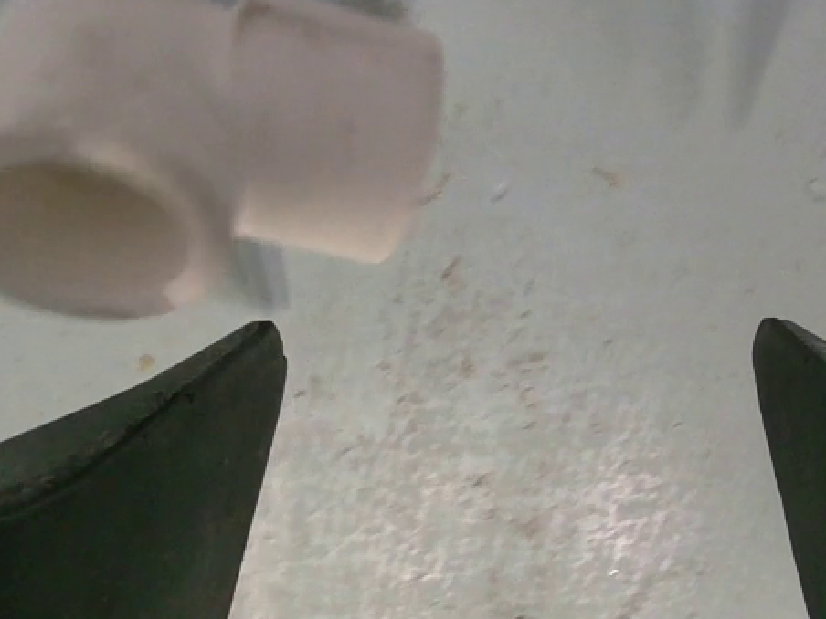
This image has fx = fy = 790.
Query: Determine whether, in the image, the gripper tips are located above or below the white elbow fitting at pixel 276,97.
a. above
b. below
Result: b
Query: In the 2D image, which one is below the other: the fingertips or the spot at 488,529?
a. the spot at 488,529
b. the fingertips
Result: a
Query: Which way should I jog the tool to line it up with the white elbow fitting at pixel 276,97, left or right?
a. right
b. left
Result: b
